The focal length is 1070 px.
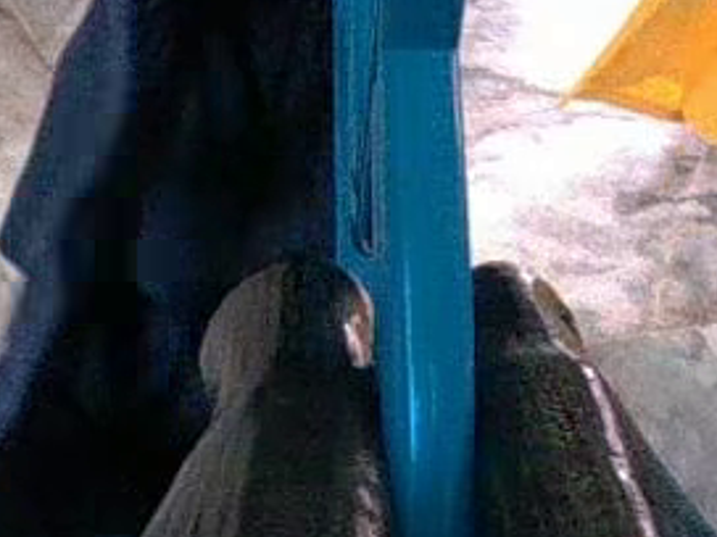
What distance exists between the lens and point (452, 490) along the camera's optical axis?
6.7cm

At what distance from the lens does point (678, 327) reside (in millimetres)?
1100

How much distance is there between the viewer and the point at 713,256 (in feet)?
3.854

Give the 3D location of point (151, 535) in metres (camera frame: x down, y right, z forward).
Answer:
(0.016, -0.012, 0.063)

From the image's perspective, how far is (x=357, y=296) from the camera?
0.084m

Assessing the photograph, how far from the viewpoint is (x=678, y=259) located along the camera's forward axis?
1.153m

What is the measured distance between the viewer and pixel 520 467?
2.59 inches

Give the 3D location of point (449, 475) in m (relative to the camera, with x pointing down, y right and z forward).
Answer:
(0.013, 0.006, 0.067)

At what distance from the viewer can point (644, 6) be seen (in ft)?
3.170

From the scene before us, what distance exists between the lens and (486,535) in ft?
0.215

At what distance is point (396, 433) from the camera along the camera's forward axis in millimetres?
68
